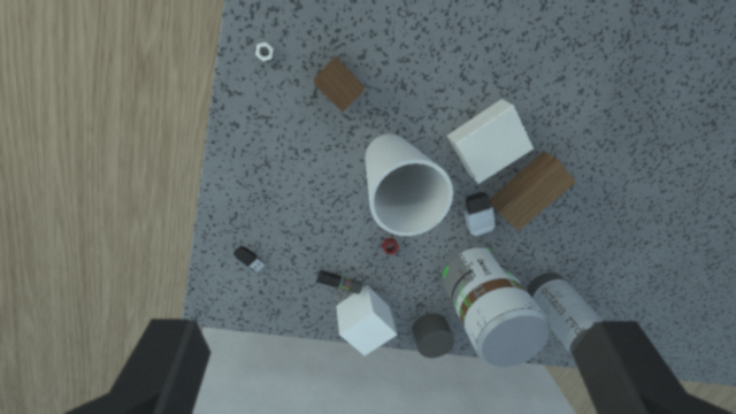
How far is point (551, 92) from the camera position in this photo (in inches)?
14.79

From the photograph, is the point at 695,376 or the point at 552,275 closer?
the point at 552,275

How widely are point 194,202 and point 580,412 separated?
7.885 feet

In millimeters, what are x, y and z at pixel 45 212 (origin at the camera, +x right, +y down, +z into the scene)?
(-1064, 17, 1291)

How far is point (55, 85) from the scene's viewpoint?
3.693ft

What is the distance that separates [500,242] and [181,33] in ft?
3.58

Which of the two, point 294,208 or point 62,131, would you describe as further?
point 62,131

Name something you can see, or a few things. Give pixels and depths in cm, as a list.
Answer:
- plug (248, 258): 40.2 cm
- battery (339, 282): 42.7 cm
- nut (259, 54): 31.7 cm
- block (338, 84): 31.7 cm
- cup (405, 188): 36.5 cm

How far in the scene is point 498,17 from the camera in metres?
0.34

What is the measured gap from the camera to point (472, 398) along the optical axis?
948 millimetres

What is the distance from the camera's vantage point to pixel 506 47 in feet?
1.15

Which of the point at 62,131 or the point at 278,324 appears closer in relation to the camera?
the point at 278,324

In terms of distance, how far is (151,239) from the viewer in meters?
1.39

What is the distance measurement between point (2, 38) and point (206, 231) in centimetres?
116.2

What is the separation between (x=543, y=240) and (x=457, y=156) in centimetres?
16.1

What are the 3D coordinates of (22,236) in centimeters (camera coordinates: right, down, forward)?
(-116.3, 9.9, 131.7)

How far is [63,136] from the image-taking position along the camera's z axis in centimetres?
119.1

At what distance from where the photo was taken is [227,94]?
1.096 feet
